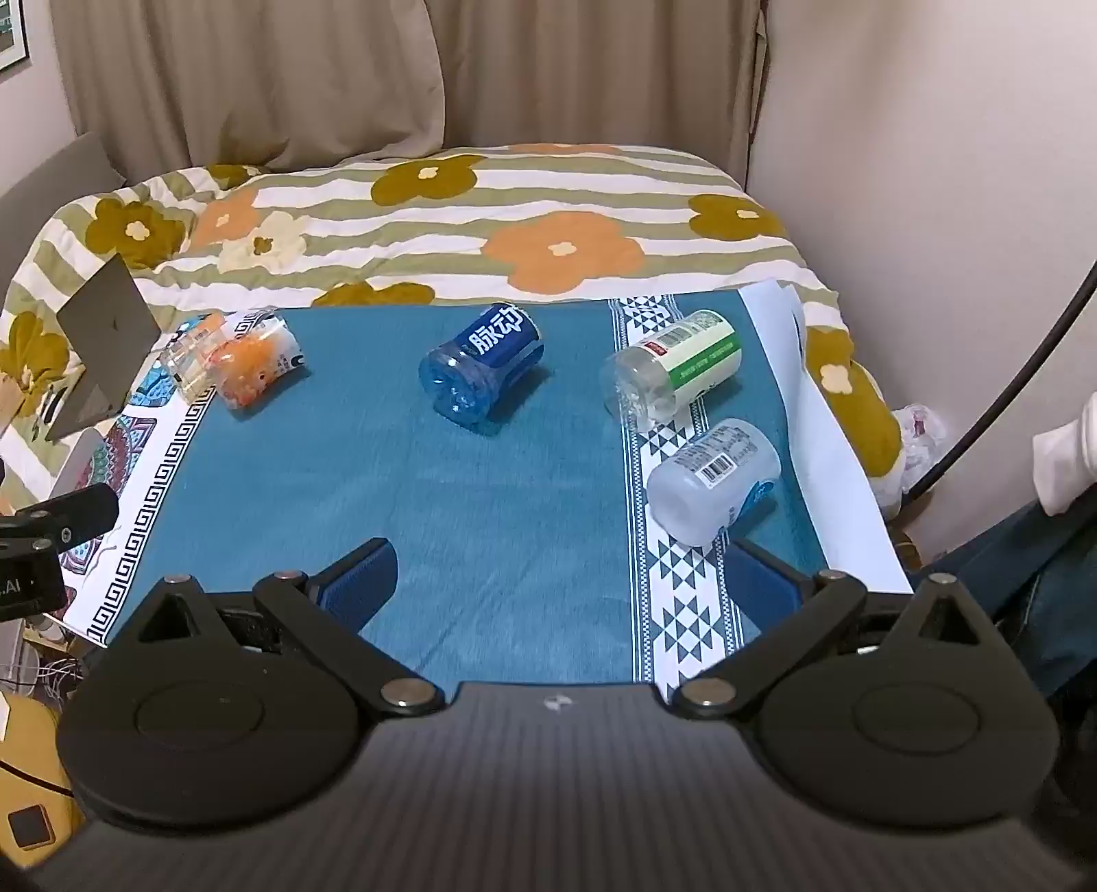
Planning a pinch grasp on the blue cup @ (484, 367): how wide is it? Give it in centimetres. For the blue cup @ (484, 367), the width is 5.5 cm.
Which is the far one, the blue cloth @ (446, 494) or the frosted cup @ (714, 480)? Comparing the frosted cup @ (714, 480) and the blue cloth @ (446, 494), the more distant object is the blue cloth.
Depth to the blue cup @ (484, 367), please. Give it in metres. The blue cup @ (484, 367) is at a depth of 0.366 m.
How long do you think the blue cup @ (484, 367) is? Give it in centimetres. Judging from the image, the blue cup @ (484, 367) is about 10.1 cm long.
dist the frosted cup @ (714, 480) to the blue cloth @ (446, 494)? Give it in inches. The frosted cup @ (714, 480) and the blue cloth @ (446, 494) sit about 7.3 in from each other.
